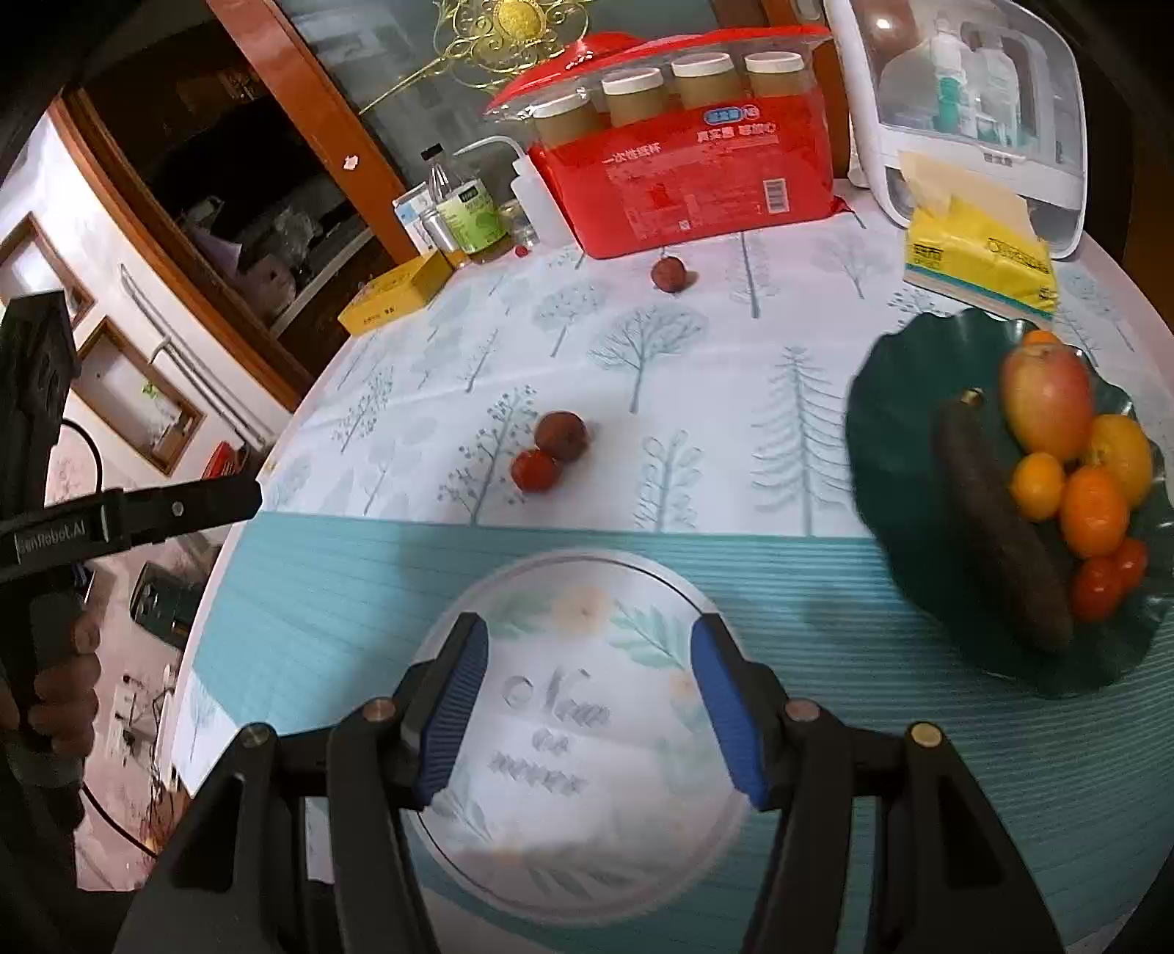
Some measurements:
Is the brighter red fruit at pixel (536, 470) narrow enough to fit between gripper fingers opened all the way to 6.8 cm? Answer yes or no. yes
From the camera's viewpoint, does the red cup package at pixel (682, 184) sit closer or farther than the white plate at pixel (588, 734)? farther
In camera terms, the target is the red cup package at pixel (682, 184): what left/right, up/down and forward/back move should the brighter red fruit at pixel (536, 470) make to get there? right: 11.9 cm / up: 28.0 cm / forward: 6.4 cm
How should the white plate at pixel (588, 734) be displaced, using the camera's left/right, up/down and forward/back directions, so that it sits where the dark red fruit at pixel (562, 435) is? left: 1.6 cm / up: 15.2 cm / forward: 7.6 cm
